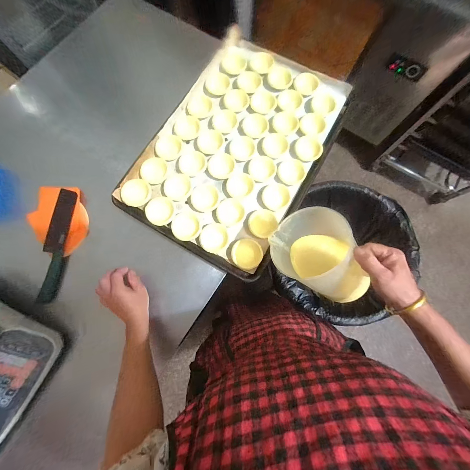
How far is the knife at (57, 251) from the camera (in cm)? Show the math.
Edge pixels: (65, 188), (48, 304)
Real size parallel to the image plane ≈ 27.3 cm
Size in pixels = √((65 - 48)² + (304 - 188)²) = 117 px
Focal length ≈ 230 px
Distance = focal length × real size / size in pixels = 230 × 27.3 / 117 = 53.7 cm
